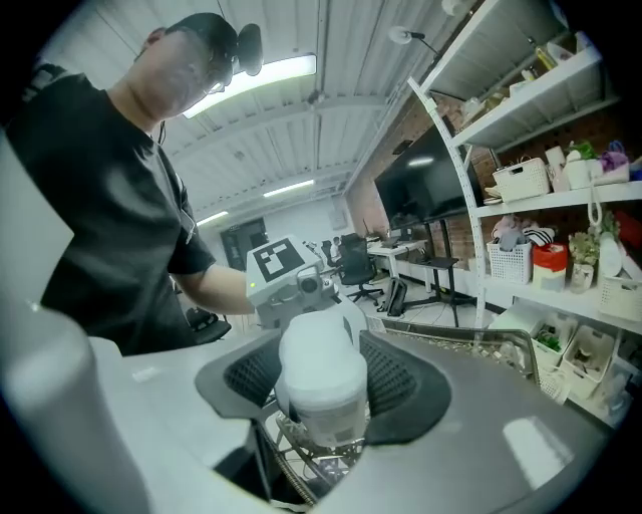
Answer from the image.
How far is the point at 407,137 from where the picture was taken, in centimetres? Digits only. 148
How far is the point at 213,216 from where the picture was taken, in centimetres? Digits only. 330
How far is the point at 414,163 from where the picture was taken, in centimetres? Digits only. 108
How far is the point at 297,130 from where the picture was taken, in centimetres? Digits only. 189
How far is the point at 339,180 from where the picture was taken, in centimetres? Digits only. 406
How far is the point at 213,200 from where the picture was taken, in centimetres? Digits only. 313
